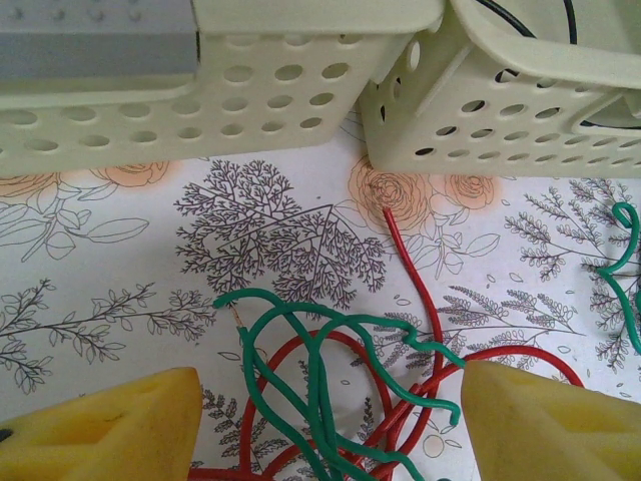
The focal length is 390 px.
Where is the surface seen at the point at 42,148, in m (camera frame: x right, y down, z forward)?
(-0.088, -0.029, 0.121)

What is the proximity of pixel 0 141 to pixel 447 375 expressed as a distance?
0.17 metres

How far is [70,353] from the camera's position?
0.409ft

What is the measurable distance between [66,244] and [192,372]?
3.11 inches

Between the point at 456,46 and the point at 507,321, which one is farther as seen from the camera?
the point at 507,321

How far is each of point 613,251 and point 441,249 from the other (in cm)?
9.8

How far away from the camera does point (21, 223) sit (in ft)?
0.43

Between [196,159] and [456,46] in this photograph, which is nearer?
[456,46]

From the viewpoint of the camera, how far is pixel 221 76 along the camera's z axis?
0.352 feet

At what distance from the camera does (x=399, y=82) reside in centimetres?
13.6

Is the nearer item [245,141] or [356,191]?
[245,141]

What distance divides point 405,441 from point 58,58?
5.92 inches

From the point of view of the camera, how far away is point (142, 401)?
7.4 cm

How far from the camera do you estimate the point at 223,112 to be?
4.94 inches

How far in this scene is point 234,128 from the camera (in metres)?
0.14

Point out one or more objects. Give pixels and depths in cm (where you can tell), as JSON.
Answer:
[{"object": "green cable", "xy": [314, 367]}, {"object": "red cable", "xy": [406, 261]}, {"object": "bench", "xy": [120, 251], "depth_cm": 13.8}]

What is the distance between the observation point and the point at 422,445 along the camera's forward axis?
14.3 cm

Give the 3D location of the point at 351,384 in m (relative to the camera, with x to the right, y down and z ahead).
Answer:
(0.010, 0.053, 0.143)
